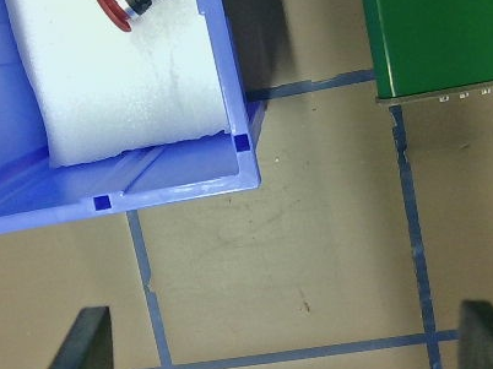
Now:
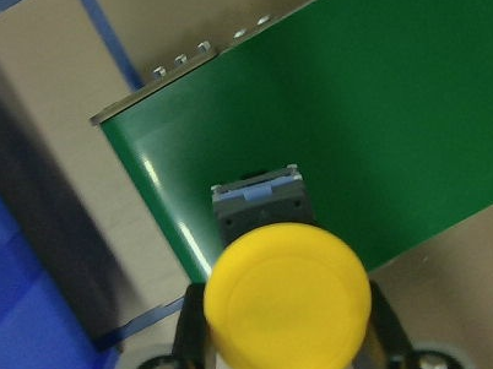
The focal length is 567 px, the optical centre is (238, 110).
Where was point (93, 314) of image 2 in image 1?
[254, 69]
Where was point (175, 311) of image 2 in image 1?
[321, 89]
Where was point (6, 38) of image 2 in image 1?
out of view
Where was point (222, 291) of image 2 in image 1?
moved
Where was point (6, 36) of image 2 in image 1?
out of view
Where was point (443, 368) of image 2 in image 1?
on the gripper
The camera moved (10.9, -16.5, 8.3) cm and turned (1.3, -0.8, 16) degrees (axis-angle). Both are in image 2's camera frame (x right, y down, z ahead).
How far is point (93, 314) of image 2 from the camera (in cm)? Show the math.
Match in image 1: (254, 69)
Lens distortion: small
Without the rotation = (254, 69) rotated by (-1.3, 0.8, -16) degrees = (252, 78)
Shift in y = 78 - 314 = -236 px
Pixels from centre = 78 - 110 = -32 px
Depth = (focal length * move down - pixels from centre * move ahead) / shift = (567 * (-16.5) - (-32) * 8.3) / (-236) = (-9355.5 - (-265.6)) / (-236) = -9089.9 / (-236) = 38.5 cm
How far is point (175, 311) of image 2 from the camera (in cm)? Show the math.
Match in image 1: (321, 89)
Lens distortion: small
Without the rotation = (321, 89) rotated by (-1.3, 0.8, -16) degrees = (322, 78)
Shift in y = 78 - 311 = -233 px
Pixels from centre = 78 - 110 = -32 px
Depth = (focal length * move down - pixels from centre * move ahead) / shift = (567 * (-16.5) - (-32) * 8.3) / (-233) = (-9355.5 - (-265.6)) / (-233) = -9089.9 / (-233) = 39.0 cm
